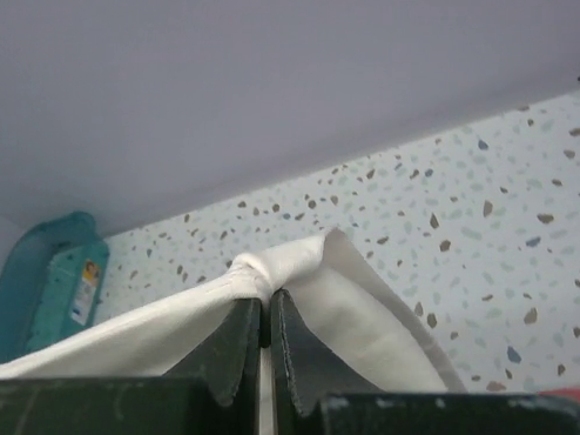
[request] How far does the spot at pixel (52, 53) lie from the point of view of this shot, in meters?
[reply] I'd estimate 0.674 meters.
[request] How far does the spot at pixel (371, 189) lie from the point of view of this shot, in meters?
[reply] I'd estimate 0.772 meters.
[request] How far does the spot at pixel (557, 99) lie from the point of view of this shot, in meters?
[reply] I'd estimate 0.718 meters.
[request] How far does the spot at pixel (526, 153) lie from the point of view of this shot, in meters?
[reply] I'd estimate 0.689 meters.
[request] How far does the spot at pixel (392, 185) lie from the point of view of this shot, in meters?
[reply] I'd estimate 0.758 meters.
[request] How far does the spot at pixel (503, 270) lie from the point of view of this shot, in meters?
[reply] I'd estimate 0.610 meters.
